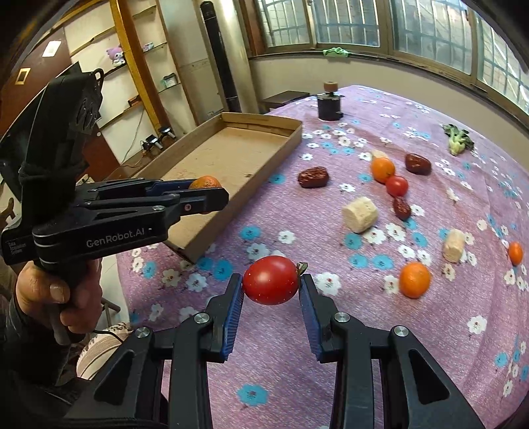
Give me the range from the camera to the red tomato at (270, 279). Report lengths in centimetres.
10 cm.
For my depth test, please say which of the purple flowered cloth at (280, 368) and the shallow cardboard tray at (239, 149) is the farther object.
The shallow cardboard tray.
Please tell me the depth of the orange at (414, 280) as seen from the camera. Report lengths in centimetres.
15 cm.
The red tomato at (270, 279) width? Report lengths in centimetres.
3 cm.
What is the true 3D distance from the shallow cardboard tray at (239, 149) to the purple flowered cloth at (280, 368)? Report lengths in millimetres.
346 mm.
